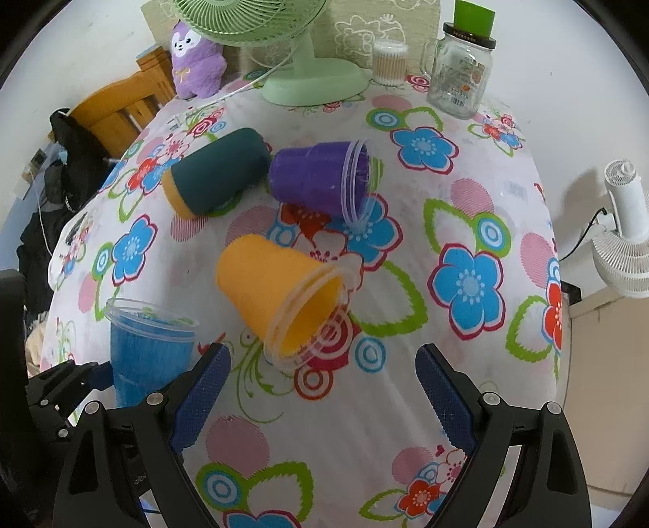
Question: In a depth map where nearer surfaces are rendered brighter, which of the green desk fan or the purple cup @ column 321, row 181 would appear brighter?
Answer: the purple cup

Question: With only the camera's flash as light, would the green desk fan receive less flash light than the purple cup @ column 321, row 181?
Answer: yes

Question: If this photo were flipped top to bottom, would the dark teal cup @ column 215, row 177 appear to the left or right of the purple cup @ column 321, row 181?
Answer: left

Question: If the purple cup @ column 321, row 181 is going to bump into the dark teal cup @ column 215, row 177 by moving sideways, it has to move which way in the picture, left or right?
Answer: left

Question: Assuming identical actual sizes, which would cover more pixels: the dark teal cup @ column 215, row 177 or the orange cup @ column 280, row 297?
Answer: the orange cup

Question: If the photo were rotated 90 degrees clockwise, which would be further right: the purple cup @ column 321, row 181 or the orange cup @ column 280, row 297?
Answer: the purple cup

